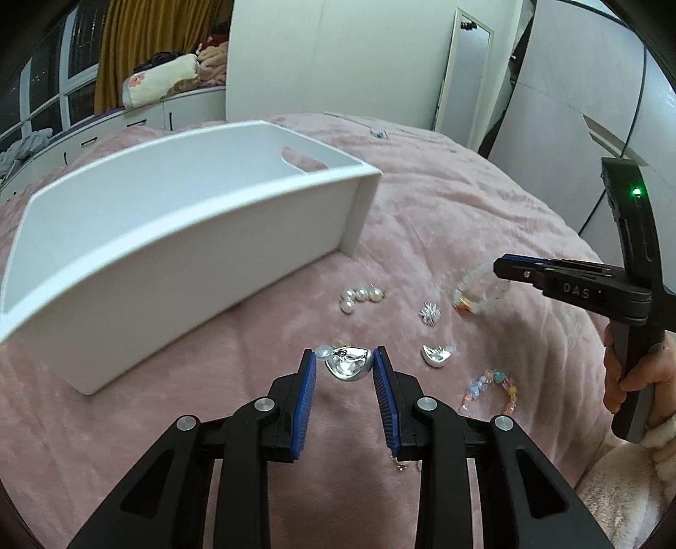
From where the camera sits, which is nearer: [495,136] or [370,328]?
[370,328]

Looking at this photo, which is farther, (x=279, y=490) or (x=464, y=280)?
(x=464, y=280)

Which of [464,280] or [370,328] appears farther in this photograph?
[464,280]

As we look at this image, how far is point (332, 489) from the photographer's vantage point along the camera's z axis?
0.410ft

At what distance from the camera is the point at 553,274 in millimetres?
129

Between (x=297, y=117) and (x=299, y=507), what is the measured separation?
0.77 m

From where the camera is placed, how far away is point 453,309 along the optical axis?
0.800 ft

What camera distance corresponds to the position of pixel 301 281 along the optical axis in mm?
231

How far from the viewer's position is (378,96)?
108.9 centimetres

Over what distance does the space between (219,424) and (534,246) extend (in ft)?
1.52

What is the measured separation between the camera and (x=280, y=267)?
0.691 ft

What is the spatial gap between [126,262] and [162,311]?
2.02 inches

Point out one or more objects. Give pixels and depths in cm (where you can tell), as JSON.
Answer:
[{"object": "white open-topped box", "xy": [178, 237], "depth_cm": 10.7}, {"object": "silver heart earring", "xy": [349, 365], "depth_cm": 12.2}, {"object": "white bead bracelet", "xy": [478, 292]}, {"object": "pink plush blanket", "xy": [444, 220], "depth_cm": 34.0}]

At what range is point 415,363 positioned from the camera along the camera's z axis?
7.84 inches

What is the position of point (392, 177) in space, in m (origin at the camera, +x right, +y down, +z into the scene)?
(0.089, -0.195, 0.406)

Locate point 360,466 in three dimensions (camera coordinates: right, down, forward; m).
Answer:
(0.013, 0.112, 0.138)

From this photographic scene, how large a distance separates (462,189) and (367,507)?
488 mm

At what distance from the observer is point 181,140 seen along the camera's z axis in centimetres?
19.4
